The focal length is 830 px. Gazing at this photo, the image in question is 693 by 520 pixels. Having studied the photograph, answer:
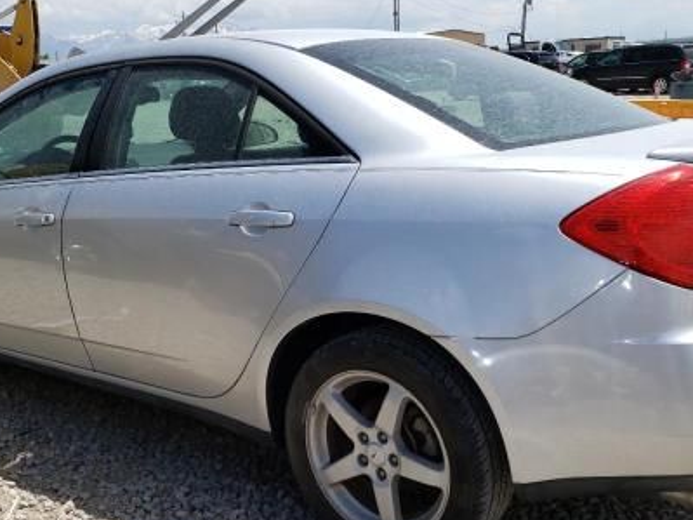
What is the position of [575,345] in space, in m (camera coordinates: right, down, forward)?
(0.54, 0.20, 1.97)

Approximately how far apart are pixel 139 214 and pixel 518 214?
134 centimetres

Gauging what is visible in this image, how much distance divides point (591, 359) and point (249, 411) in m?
1.15

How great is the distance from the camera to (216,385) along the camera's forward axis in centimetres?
271

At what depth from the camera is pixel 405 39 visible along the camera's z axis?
10.0 feet

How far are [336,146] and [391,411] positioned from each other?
0.77m

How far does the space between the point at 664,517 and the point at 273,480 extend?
1340 mm

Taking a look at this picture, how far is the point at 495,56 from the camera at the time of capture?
3.14m

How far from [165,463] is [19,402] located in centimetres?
106

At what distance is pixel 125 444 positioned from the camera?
3355 millimetres

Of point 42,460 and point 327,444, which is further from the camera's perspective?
point 42,460

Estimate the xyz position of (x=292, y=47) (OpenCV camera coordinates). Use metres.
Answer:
(-0.17, -0.68, 2.74)

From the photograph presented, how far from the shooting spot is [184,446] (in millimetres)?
3327

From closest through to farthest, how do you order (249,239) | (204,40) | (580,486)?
(580,486), (249,239), (204,40)

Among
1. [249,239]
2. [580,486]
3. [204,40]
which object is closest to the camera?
[580,486]

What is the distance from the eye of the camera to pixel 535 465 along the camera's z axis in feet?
6.82

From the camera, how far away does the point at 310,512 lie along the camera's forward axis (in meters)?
2.78

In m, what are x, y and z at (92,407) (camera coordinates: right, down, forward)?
(-1.15, 0.67, 3.74)

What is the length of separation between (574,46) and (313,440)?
185ft

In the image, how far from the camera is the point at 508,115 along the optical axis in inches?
99.3

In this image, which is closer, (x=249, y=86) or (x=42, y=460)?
(x=249, y=86)

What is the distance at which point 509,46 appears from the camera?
128 ft
